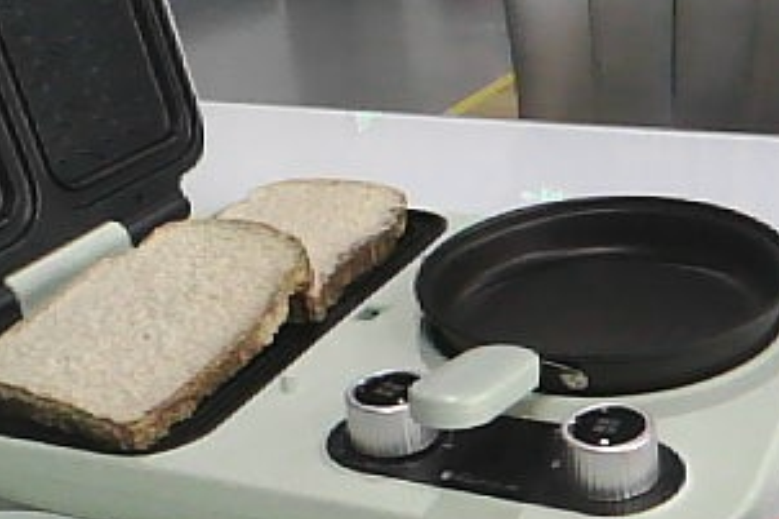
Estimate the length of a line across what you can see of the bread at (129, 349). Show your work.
True span ≈ 13.4 cm
Endpoints: (35, 417), (287, 236)
Apparent span = √((287 − 35)² + (417 − 236)²) = 310 px
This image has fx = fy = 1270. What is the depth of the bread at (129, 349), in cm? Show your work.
Distance from the camera = focal length × true span ÷ apparent span = 1270 × 13.4 ÷ 310 = 54.9 cm
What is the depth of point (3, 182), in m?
0.597
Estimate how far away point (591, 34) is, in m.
1.832
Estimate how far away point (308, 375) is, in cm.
51.8
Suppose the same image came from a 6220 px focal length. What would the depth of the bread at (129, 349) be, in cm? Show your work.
Distance from the camera = focal length × true span ÷ apparent span = 6220 × 13.4 ÷ 310 = 268.9 cm
